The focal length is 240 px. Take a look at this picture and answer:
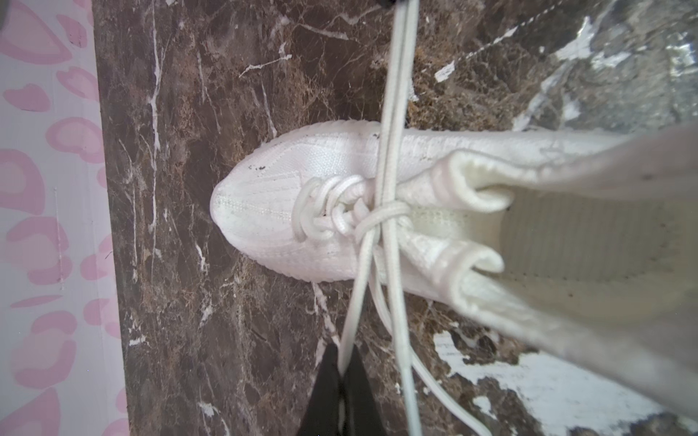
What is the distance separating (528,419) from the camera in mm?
122

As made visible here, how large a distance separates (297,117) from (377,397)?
0.189 metres

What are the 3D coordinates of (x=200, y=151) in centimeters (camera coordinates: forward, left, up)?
(23.3, 13.2, 5.9)

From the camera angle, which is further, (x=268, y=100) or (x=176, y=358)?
(x=176, y=358)

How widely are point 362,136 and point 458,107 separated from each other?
57mm

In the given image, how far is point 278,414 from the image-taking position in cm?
19.3

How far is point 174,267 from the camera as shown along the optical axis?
25.3cm

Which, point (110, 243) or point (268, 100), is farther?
point (110, 243)

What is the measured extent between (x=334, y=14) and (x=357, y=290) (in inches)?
6.96

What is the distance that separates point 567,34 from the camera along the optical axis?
4.52 inches

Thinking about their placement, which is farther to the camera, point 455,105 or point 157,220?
point 157,220

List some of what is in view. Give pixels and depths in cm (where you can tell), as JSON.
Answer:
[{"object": "lace", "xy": [393, 95]}, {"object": "knot", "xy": [381, 219], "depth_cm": 7.9}]

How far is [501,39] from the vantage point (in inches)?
4.96

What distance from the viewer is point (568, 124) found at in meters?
0.115

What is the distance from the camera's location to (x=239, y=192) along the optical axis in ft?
0.531

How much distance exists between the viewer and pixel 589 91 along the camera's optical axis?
0.366 feet

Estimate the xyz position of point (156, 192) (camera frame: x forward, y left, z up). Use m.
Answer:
(0.267, 0.199, 0.026)

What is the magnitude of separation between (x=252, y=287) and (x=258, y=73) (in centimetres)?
16.5
